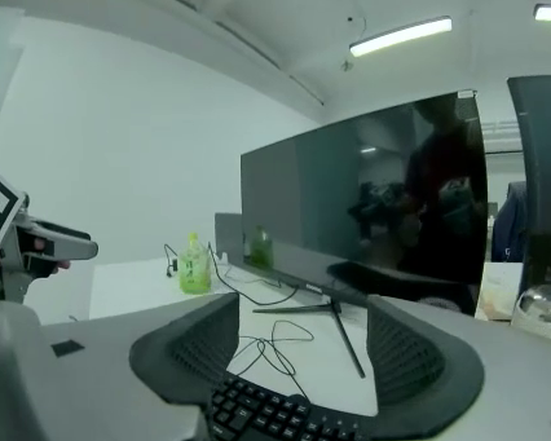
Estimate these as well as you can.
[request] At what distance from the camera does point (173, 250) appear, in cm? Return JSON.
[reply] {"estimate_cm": 162.2}
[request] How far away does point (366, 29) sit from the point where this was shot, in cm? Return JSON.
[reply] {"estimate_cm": 168.0}
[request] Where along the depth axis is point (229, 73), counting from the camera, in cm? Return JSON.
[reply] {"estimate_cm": 206.7}
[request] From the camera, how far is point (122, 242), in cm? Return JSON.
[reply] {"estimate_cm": 132.1}
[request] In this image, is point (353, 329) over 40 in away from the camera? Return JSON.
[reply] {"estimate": false}
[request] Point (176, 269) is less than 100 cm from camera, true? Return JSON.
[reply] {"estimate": true}
